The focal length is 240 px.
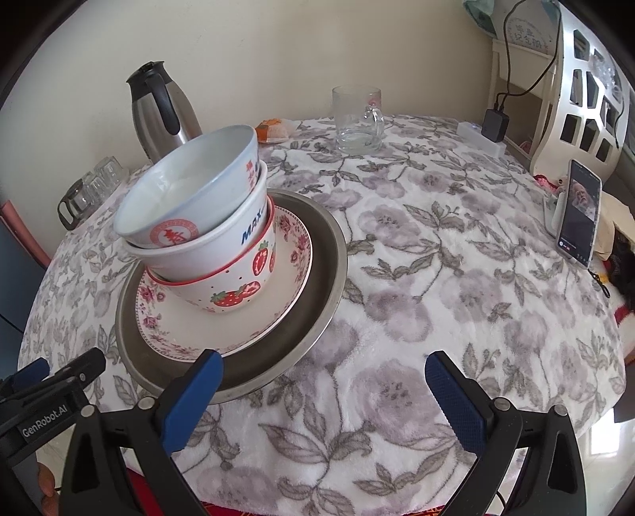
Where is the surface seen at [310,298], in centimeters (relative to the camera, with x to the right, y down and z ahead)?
(-0.8, 1.3, 17.0)

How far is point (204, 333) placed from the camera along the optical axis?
185 mm

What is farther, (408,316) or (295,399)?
(408,316)

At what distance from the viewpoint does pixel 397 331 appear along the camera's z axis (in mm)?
206

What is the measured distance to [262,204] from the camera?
150 mm

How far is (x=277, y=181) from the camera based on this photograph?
1.158ft

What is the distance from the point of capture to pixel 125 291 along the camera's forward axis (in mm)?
194

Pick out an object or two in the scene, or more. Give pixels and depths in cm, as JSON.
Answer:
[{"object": "floral tablecloth", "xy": [437, 246], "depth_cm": 25.2}, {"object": "thermos", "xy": [163, 115], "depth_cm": 26.3}]

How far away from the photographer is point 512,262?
0.23 metres

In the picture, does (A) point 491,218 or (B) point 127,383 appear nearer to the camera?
(B) point 127,383

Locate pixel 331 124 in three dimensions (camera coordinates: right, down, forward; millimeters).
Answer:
(20, -346, 466)

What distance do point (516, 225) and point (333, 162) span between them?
296 mm

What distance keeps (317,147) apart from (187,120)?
0.871ft

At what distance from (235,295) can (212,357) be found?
0.261 feet

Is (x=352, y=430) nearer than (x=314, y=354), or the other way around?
(x=352, y=430)

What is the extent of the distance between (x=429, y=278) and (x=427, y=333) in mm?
60

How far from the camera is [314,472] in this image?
0.480 ft

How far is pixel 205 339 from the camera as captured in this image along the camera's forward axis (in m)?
0.18
